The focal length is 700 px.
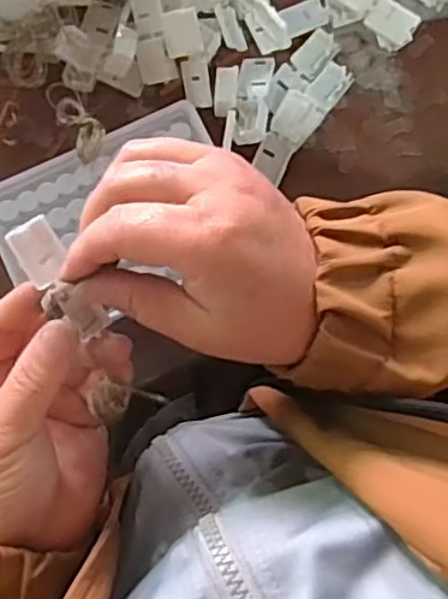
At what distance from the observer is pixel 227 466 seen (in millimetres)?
329

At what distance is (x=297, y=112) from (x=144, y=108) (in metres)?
0.09

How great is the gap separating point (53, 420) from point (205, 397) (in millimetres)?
143

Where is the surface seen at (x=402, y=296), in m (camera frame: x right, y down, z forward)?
(0.069, -0.002, 0.276)

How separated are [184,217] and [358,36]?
22.4 cm

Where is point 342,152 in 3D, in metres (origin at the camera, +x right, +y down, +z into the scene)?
(0.069, -0.086, 0.405)

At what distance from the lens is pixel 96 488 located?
0.32 metres

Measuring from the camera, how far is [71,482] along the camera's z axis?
0.32 meters

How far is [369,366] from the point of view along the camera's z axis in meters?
0.28

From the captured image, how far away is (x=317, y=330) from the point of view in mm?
273

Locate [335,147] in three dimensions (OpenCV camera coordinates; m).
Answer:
(0.065, -0.089, 0.404)

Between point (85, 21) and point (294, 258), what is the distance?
0.736 feet

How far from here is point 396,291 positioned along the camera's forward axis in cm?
27.7

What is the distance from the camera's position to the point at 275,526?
26.5 centimetres

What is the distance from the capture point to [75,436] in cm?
32.8

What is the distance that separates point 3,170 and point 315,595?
0.27m

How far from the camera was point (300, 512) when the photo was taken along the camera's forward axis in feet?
0.89
